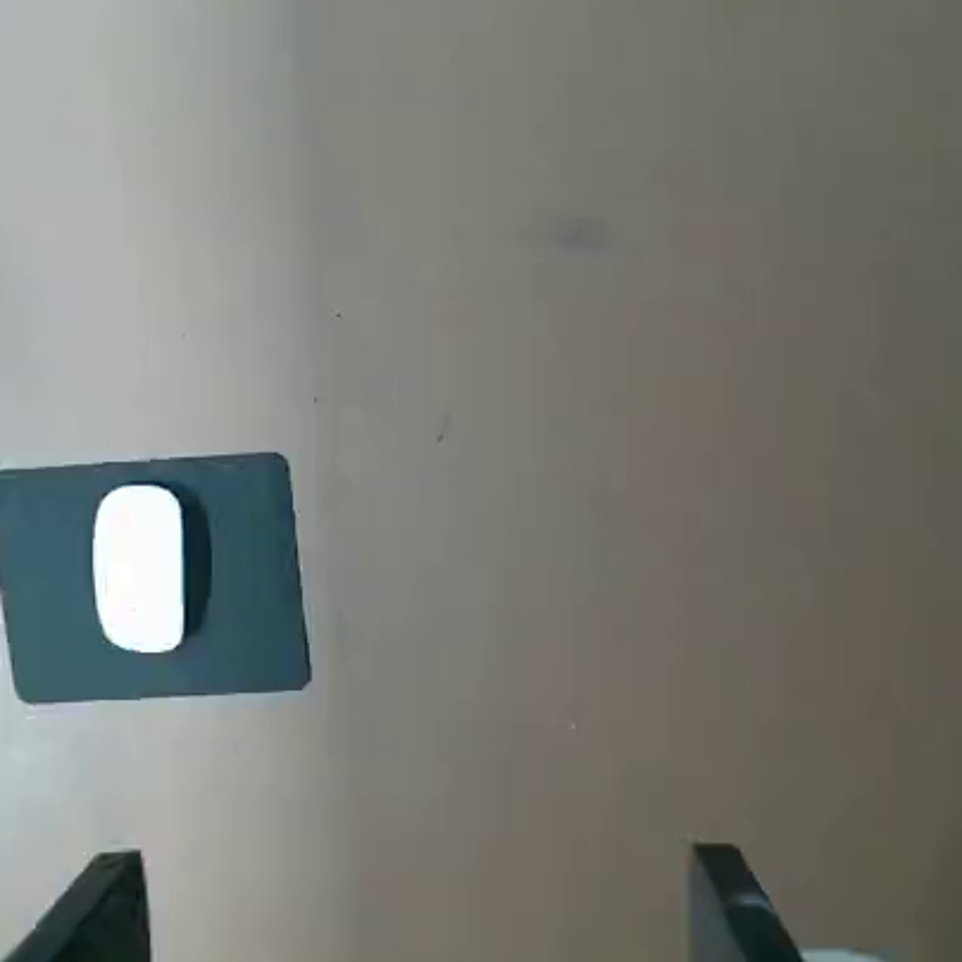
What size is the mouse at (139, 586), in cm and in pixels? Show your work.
True size: about 11.0 cm
Edge pixels: (139, 486), (139, 651)
Size in pixels = 651 - 486 = 165 px
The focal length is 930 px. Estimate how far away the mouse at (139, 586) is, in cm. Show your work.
Depth = focal length * true size / size in pixels = 930 * 11.0 / 165 = 62.0 cm
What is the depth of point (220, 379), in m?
0.604
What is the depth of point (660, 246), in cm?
58.1
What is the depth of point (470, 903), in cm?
65.6
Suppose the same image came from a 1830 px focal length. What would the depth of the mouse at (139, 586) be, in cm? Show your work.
Depth = focal length * true size / size in pixels = 1830 * 11.0 / 165 = 122.0 cm
